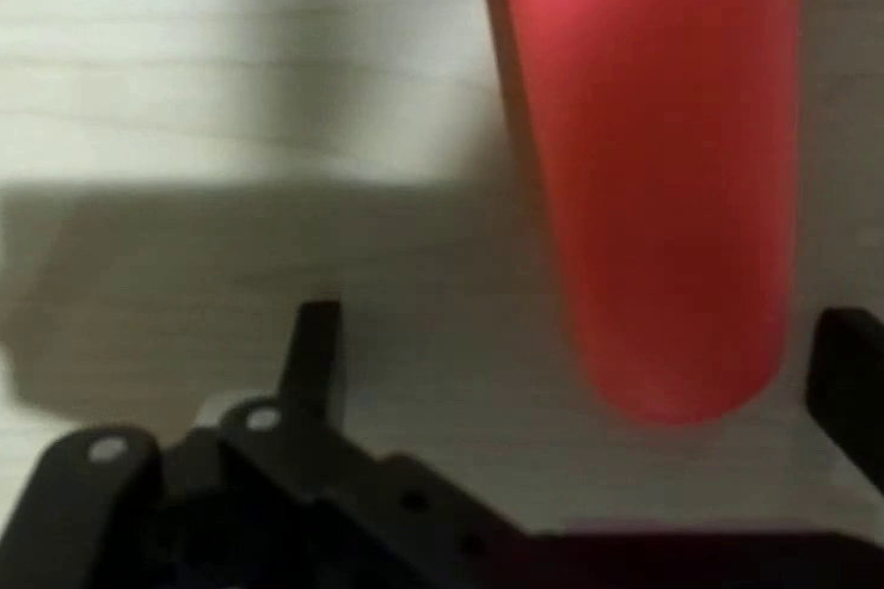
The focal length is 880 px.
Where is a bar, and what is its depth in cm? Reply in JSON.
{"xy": [665, 115], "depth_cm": 12.4}
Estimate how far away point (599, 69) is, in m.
0.123
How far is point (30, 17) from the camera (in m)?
0.145
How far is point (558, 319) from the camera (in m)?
0.160
